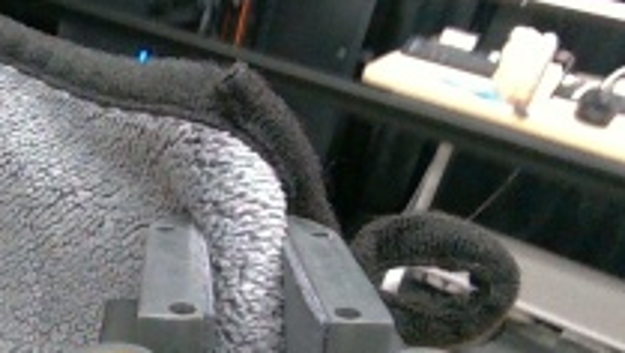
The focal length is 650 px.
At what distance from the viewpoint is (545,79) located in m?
1.18

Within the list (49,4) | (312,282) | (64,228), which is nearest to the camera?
(312,282)

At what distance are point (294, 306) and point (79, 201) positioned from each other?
46 millimetres

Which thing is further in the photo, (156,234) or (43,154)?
(43,154)

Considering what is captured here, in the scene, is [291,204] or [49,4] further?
[49,4]

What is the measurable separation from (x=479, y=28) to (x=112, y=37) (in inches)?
42.19

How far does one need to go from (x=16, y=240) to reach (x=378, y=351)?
71 mm

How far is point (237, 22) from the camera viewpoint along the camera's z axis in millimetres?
1940

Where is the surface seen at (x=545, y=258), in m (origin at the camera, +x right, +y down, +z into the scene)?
(0.501, 0.187, 1.541)

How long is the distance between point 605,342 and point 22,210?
5.305 ft

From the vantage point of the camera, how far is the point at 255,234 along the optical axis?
0.10 m

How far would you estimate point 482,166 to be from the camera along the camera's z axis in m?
1.77

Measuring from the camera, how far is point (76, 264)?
4.08 inches

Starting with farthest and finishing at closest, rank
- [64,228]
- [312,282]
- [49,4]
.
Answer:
[49,4] > [64,228] > [312,282]

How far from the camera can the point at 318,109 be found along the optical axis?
1486mm

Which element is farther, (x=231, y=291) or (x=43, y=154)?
(x=43, y=154)

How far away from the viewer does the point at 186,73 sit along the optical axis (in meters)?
0.11

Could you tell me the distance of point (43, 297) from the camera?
0.10 metres

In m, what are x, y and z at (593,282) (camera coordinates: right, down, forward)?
(0.589, 0.233, 1.510)

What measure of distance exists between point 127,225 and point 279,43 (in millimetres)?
1476

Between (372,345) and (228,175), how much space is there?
0.04 metres

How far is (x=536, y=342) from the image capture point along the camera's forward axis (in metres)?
1.91

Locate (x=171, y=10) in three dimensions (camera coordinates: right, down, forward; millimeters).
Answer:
(-402, -470, 1860)
